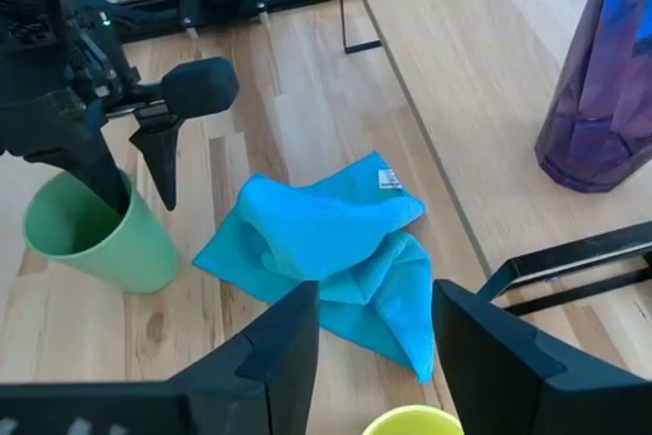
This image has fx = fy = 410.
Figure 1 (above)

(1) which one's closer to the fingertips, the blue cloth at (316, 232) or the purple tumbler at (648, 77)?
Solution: purple tumbler
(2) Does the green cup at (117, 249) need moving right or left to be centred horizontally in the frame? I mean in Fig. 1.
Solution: right
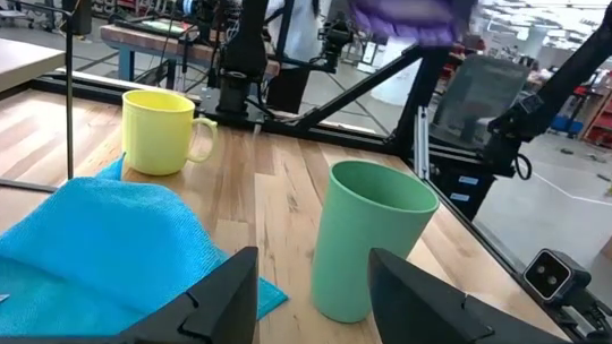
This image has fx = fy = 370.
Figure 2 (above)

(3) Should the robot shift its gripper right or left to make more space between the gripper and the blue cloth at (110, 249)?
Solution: right
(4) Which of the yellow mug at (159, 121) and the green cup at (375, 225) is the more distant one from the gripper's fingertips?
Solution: yellow mug
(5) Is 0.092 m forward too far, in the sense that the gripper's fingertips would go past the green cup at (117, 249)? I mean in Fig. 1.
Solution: nope
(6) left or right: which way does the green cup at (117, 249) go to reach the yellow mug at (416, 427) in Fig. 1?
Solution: right
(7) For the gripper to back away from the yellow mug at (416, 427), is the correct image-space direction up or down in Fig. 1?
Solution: up
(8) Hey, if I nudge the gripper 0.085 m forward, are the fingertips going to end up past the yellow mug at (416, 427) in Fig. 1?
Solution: nope
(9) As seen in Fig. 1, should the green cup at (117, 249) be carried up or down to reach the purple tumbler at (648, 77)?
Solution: up
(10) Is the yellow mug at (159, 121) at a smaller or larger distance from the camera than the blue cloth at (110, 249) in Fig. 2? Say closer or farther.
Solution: farther
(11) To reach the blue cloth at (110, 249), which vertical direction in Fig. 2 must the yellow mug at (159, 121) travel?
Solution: down
